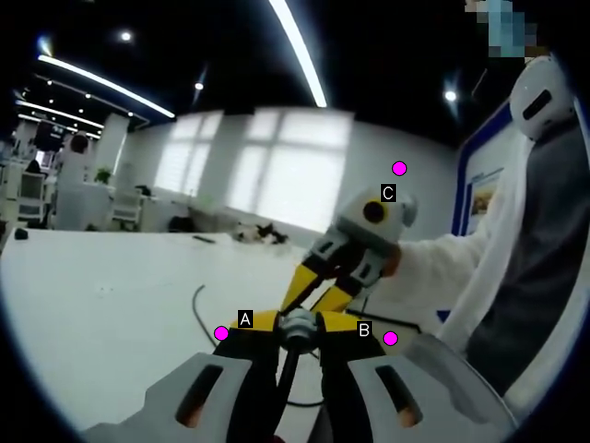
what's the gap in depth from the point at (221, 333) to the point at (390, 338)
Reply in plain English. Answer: Close to 139 cm.
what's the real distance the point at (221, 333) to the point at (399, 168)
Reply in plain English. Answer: Close to 245 cm.
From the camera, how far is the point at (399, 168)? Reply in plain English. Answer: It's about 213 cm away.
